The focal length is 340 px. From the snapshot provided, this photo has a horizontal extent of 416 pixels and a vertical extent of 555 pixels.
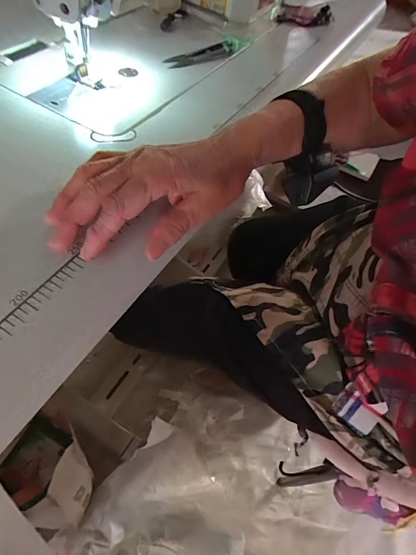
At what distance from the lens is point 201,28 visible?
39.0cm

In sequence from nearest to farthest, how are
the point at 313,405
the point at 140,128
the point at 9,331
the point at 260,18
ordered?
the point at 9,331, the point at 140,128, the point at 313,405, the point at 260,18

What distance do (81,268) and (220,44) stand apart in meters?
0.336

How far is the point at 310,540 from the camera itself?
70.1 centimetres

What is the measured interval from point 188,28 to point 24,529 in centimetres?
58.5

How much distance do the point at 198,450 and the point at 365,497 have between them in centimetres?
42.3

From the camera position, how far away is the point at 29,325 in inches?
8.22

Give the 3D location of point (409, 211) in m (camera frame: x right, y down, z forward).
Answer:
(0.166, -0.054, 0.276)

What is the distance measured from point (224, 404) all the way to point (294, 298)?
0.478 meters

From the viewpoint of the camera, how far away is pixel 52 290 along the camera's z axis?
22.1 centimetres

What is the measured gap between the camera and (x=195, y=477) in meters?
0.734

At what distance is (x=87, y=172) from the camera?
0.793ft

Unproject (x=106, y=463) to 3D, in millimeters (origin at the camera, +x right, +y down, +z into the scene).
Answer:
(-219, 401, 725)

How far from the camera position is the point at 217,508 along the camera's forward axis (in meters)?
0.698

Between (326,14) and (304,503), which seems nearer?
(326,14)

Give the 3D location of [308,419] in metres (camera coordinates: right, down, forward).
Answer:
(0.123, 0.174, 0.412)

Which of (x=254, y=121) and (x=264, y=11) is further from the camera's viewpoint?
(x=264, y=11)

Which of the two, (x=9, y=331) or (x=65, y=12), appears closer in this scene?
(x=9, y=331)

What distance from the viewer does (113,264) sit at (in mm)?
246

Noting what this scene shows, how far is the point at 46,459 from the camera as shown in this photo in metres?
0.644

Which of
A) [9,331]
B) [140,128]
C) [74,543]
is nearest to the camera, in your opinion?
[9,331]

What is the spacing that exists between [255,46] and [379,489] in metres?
0.579

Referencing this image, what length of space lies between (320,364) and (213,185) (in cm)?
24.6
